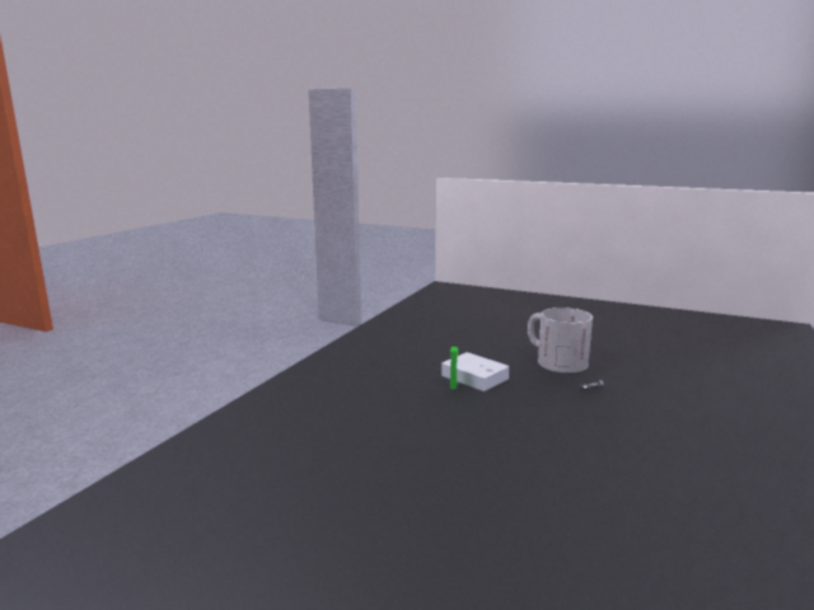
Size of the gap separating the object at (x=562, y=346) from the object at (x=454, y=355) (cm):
14.6
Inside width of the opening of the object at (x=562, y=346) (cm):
6.8
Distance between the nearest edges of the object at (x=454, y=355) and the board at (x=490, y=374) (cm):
1.0
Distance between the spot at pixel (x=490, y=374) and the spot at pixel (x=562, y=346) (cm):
12.3
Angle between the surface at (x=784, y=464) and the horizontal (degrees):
0
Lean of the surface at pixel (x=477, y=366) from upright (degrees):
90
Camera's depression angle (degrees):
17
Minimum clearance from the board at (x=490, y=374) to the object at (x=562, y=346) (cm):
7.2
